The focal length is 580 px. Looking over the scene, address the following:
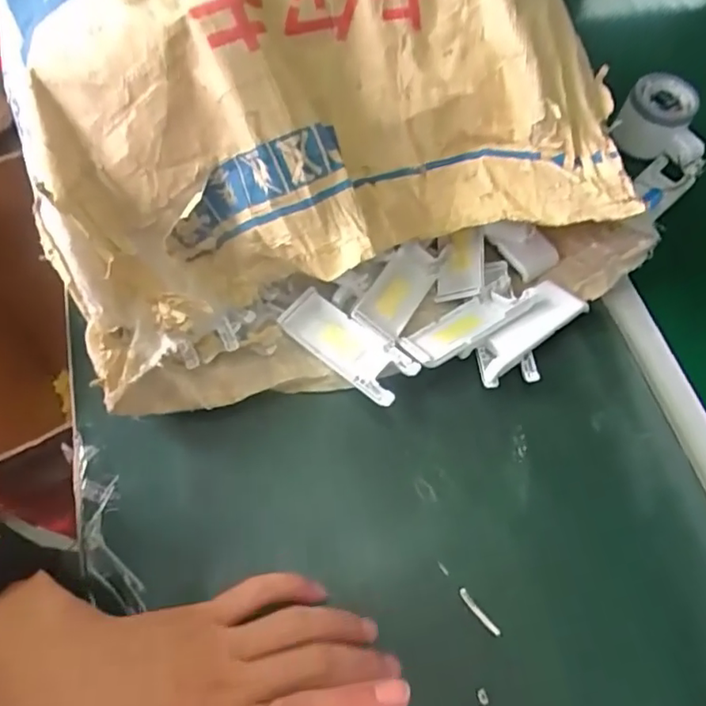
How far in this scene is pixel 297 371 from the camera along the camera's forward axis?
1.374ft

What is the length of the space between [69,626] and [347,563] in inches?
6.51

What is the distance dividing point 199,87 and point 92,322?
16.1cm

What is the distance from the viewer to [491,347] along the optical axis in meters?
0.42

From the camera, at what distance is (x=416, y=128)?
1.285 feet

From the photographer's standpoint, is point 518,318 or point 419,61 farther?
point 518,318

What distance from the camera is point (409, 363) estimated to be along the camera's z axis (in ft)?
1.35

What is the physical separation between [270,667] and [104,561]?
5.55 inches

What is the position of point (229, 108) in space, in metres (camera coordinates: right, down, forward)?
(-0.074, -0.147, 0.347)

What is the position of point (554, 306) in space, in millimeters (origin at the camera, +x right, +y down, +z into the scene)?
(151, -35, 434)

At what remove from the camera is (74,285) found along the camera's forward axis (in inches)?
14.58

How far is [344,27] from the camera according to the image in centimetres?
37.3

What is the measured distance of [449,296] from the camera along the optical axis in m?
0.45

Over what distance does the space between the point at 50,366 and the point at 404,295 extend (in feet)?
3.27

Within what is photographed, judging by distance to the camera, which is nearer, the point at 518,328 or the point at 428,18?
the point at 428,18

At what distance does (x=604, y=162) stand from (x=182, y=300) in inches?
11.47

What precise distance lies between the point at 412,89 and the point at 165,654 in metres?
0.36

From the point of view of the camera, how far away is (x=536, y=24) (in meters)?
0.37

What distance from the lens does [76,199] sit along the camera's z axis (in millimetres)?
370

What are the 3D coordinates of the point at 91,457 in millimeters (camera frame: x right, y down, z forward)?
(-179, 71, 395)
